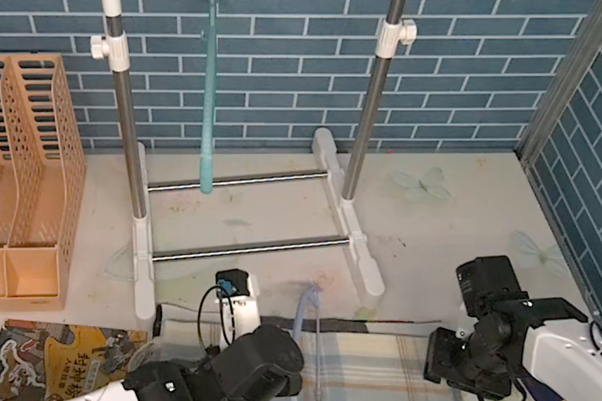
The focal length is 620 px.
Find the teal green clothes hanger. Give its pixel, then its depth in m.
(206, 172), 0.743 m
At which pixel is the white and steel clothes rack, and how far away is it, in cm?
(181, 216), 113.9 cm
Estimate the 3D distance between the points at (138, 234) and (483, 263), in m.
0.555
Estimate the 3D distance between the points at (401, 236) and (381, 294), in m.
0.161
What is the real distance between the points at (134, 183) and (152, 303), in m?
0.193
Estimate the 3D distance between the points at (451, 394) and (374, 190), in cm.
42.3
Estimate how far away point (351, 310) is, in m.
1.007
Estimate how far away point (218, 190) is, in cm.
116.9
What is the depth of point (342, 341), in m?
0.941
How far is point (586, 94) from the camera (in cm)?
110.1
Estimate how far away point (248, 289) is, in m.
0.693
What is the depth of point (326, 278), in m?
1.047
